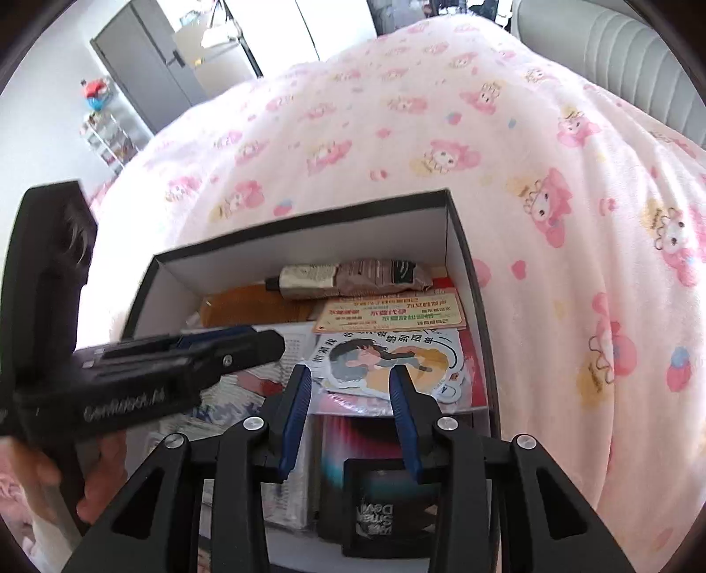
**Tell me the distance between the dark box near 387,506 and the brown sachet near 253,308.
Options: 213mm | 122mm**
213mm

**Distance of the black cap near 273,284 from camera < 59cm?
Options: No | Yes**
Yes

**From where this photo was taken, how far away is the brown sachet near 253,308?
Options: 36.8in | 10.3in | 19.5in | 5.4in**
10.3in

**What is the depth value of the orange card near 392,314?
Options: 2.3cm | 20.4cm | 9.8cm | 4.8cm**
20.4cm

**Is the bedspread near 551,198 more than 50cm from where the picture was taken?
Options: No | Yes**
No

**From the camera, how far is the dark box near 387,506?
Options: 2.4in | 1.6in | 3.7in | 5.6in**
5.6in

